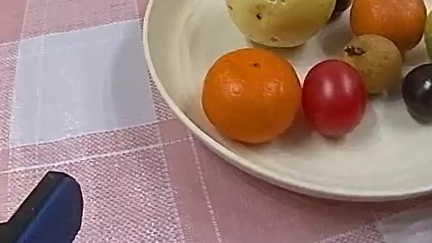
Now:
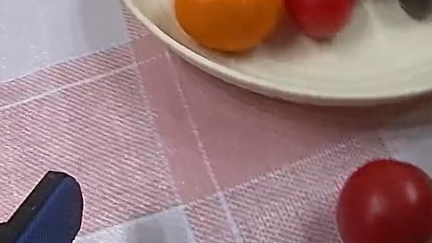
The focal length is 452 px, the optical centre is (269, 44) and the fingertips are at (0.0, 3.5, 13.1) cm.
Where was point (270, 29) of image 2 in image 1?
[286, 126]
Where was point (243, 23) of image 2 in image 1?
[263, 119]
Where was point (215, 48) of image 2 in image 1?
[236, 139]
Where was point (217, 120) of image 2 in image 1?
[232, 204]
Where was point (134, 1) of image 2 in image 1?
[164, 84]
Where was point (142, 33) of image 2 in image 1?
[169, 116]
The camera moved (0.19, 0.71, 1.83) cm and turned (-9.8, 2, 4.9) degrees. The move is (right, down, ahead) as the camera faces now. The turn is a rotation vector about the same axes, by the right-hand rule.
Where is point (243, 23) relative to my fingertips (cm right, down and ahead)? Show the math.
In image 1: (263, 119)
Lens distortion: too large to triangulate
Depth by eye ≈ 15.6 cm
Right of the camera = (x - centre x) * depth / focal length = (243 - 269) * 15.6 / 452 = -0.9 cm
Down from the camera = (y - centre y) * depth / focal length = (23 - 44) * 15.6 / 452 = -0.7 cm
From the fingertips = (right, down, depth) - fingertips = (-0.9, -0.7, 15.6) - (0.0, 3.5, 13.1) = (-0.9, -4.2, 2.5) cm
Between the fingers? no
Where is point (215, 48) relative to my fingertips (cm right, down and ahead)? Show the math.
In image 1: (236, 139)
Lens distortion: too large to triangulate
Depth by eye ≈ 16.3 cm
Right of the camera = (x - centre x) * depth / focal length = (215 - 269) * 16.3 / 452 = -1.9 cm
Down from the camera = (y - centre y) * depth / focal length = (48 - 44) * 16.3 / 452 = 0.1 cm
From the fingertips = (right, down, depth) - fingertips = (-1.9, 0.1, 16.3) - (0.0, 3.5, 13.1) = (-1.9, -3.4, 3.2) cm
Between the fingers? no
